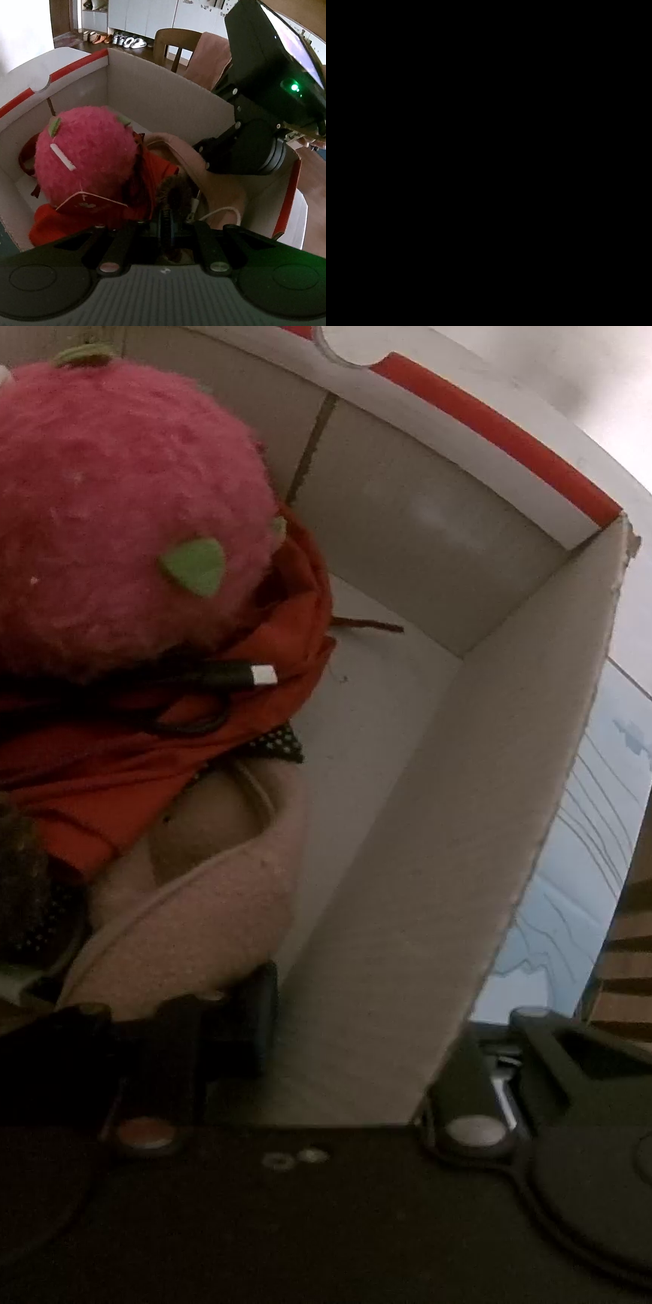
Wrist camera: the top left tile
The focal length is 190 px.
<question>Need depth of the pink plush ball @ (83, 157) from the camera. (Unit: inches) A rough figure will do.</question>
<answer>It's 5 inches away.</answer>
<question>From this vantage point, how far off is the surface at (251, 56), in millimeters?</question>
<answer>Roughly 75 millimeters.</answer>
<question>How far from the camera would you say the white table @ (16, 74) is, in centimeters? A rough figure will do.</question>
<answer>34 centimeters from the camera.</answer>
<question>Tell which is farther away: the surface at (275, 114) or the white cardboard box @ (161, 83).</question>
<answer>Probably the white cardboard box @ (161, 83).</answer>
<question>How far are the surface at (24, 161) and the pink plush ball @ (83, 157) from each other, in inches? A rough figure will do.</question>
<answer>6 inches or so.</answer>
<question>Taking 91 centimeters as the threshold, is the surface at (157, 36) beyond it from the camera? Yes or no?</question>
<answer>no</answer>
